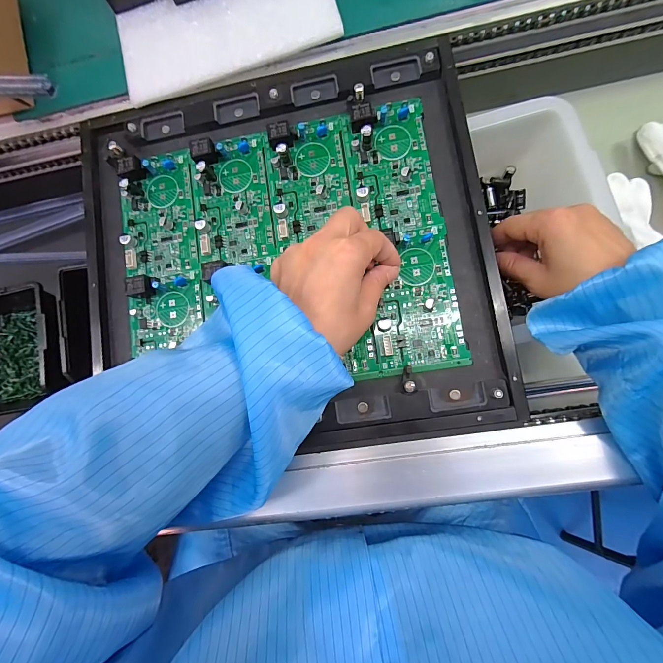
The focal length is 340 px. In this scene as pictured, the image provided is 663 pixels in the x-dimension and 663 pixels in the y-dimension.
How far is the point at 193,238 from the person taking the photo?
30.6 centimetres

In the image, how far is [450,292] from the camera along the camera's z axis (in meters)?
0.27

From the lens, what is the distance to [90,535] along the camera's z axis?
0.17 m

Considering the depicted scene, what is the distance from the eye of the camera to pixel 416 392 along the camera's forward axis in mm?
259

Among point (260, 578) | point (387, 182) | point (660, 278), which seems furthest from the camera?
point (387, 182)

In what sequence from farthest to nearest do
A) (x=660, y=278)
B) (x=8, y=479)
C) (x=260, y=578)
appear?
(x=260, y=578) → (x=660, y=278) → (x=8, y=479)

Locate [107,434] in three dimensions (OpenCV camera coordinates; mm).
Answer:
(-114, 52, 173)

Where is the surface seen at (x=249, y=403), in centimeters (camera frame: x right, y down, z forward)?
(-4.4, 3.9, 18.3)

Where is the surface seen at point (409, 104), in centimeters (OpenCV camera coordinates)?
(6.7, -19.6, 29.2)

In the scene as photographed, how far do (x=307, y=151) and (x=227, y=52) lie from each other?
0.11 meters

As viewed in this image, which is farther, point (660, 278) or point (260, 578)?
point (260, 578)

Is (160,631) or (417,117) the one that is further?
(417,117)

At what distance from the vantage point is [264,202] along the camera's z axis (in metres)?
0.30

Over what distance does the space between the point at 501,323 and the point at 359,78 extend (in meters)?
0.24

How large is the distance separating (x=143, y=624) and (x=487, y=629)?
198 mm

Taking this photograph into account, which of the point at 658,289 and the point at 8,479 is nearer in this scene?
the point at 8,479

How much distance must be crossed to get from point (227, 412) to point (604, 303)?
24.5 centimetres

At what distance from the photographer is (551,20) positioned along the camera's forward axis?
0.29m

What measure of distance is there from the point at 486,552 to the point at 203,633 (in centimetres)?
17.2

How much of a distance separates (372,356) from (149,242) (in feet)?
0.75

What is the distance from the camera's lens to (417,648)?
0.19 metres

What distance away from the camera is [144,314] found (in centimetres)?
30.3

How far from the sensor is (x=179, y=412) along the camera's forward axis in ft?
0.60
